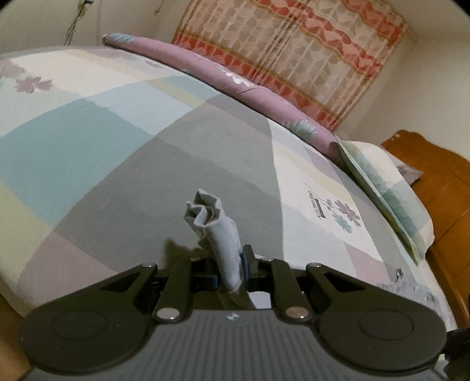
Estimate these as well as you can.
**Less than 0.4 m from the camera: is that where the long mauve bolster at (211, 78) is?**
No.

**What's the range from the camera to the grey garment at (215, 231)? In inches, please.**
Approximately 4.3 in.

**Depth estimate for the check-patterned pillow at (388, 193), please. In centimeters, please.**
Approximately 77.6 cm.

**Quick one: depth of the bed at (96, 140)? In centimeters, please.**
Approximately 24.4 cm.

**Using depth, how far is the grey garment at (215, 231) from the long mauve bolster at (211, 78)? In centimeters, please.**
Approximately 93.1 cm.

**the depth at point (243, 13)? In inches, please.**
Approximately 70.1 in.

